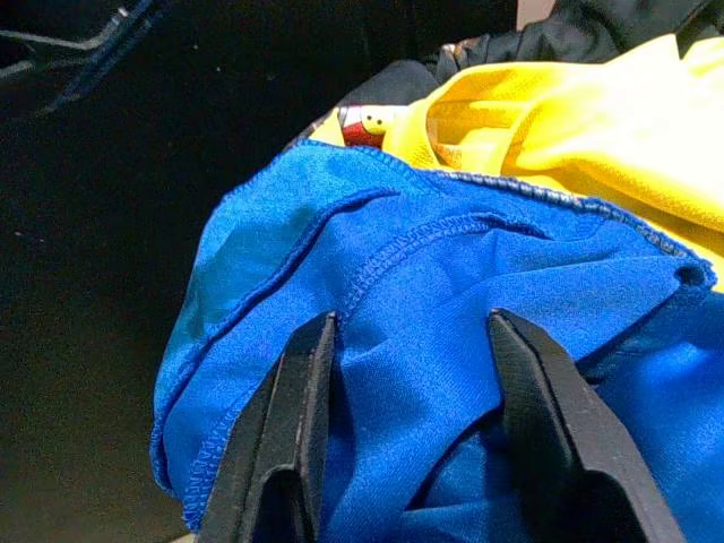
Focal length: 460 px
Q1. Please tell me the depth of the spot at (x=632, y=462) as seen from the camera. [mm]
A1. That's 66 millimeters.

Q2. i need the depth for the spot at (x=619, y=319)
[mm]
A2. 104 millimeters, roughly.

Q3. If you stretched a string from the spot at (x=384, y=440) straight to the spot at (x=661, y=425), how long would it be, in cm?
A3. ~5.9 centimeters

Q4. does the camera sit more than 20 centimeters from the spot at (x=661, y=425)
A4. no

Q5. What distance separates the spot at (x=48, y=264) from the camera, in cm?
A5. Roughly 34.2 centimeters.

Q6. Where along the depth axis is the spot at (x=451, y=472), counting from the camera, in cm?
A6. Roughly 9.1 centimeters.

